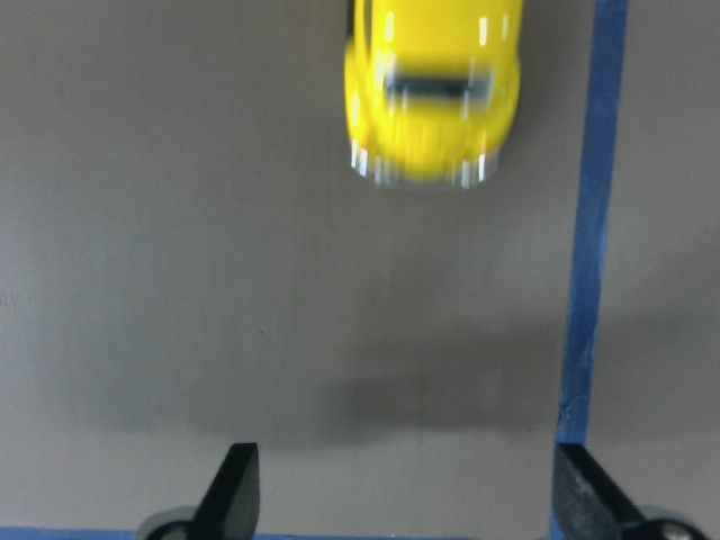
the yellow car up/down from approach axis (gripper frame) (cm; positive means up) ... +11.1
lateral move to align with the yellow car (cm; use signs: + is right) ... +0.5
